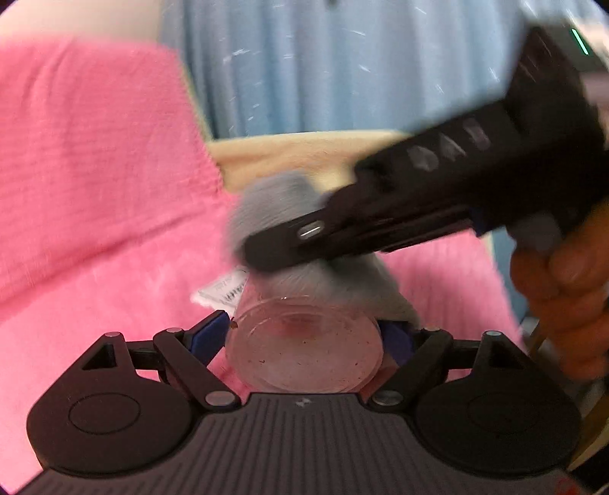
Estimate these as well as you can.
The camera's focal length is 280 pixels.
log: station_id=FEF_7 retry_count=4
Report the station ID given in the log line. The station ID is FEF_7.
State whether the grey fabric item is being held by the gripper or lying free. The grey fabric item is held between the gripper's fingers.
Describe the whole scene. A black gripper is holding a grey fabric item and a clear, rounded object in front of a pink textured cloth. A hand reaches in from the right, holding a black device with a small green light. A light blue curtain hangs in the background.
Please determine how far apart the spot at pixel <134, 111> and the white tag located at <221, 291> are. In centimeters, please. Just about 41.9cm.
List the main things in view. Black gripper, grey cloth, clear rounded object, white tag, pink blanket, blue curtain, black handheld device, hand
